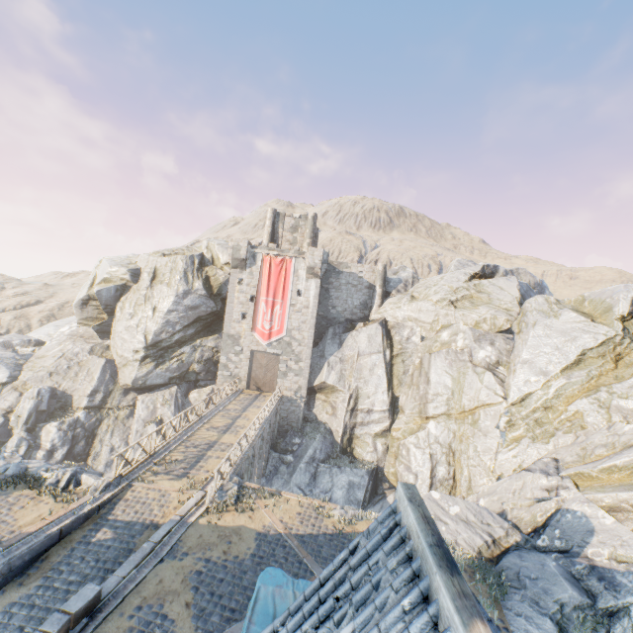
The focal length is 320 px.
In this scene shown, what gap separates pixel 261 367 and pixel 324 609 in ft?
97.4

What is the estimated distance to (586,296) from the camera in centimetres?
2231

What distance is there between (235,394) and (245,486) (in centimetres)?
1573

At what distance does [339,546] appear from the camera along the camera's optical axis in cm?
1132

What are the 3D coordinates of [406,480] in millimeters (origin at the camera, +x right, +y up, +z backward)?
(6425, -11621, -22469)

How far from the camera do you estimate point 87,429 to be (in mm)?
28922

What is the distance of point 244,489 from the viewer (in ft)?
46.3

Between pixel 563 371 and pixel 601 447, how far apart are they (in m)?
5.28

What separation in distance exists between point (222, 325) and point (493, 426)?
2601cm

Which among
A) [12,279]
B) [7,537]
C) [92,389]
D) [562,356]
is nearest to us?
[7,537]

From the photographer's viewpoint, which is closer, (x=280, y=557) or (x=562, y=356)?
(x=280, y=557)

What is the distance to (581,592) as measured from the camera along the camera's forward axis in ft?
31.3

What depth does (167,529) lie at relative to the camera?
1086 centimetres

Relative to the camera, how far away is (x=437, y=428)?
22.6 meters

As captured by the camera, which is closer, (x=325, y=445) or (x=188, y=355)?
(x=325, y=445)

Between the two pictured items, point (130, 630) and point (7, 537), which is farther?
point (7, 537)

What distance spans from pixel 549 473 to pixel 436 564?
17.3 meters

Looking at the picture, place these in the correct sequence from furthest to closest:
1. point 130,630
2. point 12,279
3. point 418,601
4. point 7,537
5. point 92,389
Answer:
1. point 12,279
2. point 92,389
3. point 7,537
4. point 130,630
5. point 418,601

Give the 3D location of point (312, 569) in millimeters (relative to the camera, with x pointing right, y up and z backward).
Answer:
(-142, -8072, -10109)

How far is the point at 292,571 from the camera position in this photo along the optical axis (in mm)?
9953

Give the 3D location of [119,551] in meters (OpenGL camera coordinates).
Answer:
(-6.51, -7.75, -10.45)

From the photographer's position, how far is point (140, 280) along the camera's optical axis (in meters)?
35.5

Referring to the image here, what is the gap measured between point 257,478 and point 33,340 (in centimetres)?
3105
